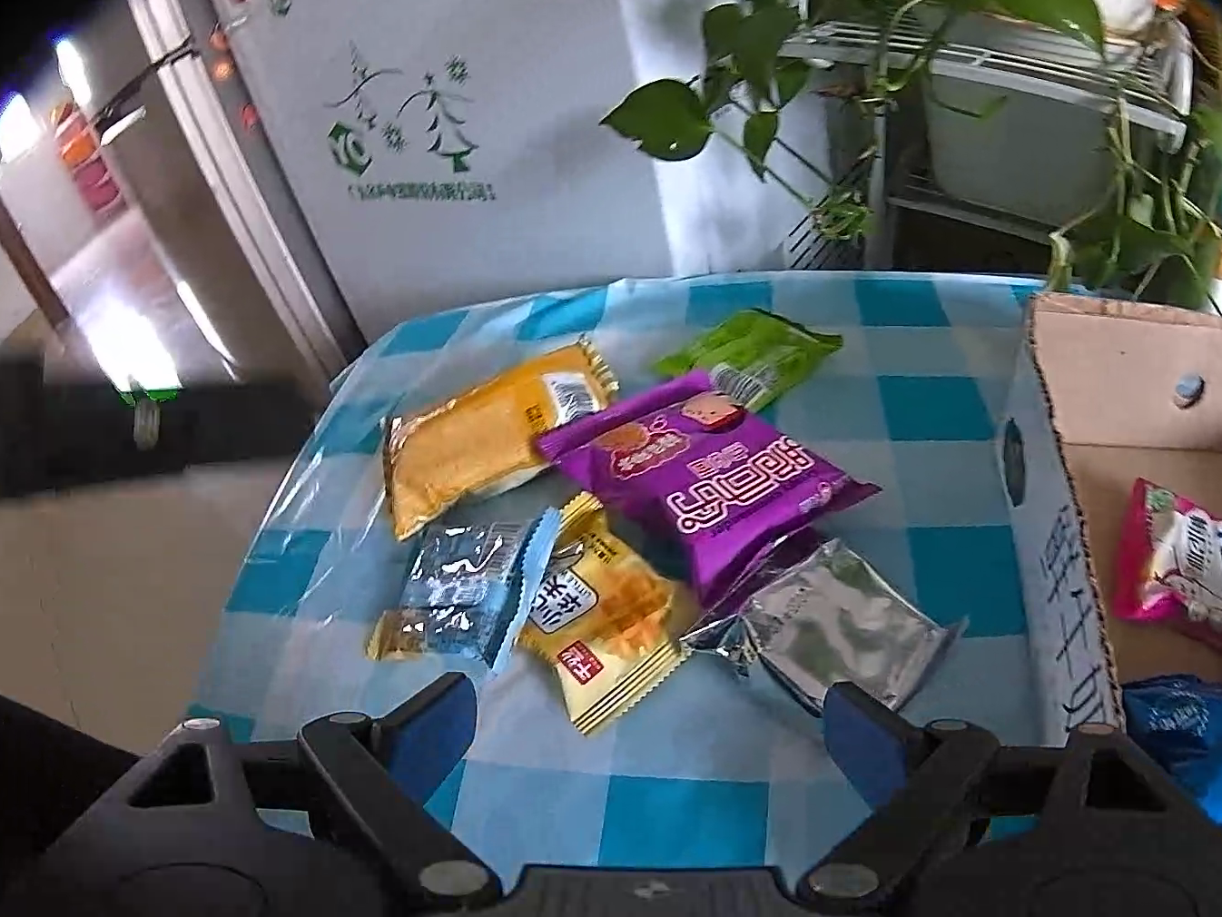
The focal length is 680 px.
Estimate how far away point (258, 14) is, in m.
0.436
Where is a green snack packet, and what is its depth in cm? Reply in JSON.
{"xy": [759, 356], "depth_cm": 35.3}
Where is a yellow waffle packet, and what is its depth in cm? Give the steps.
Location: (471, 442)
Opposite edges: (385, 484), (614, 376)
Apparent size = √((614 - 385)² + (484 - 376)²) = 253 px
Actual size ≈ 12.2 cm
Distance = focal length · actual size / apparent size = 680 · 12.2 / 253 = 32.8 cm
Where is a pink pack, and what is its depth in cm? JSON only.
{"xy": [1187, 569], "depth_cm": 20.5}
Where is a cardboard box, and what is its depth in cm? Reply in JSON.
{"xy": [1097, 397], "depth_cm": 25.1}
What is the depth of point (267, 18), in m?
0.433
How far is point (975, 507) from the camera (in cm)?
27.7
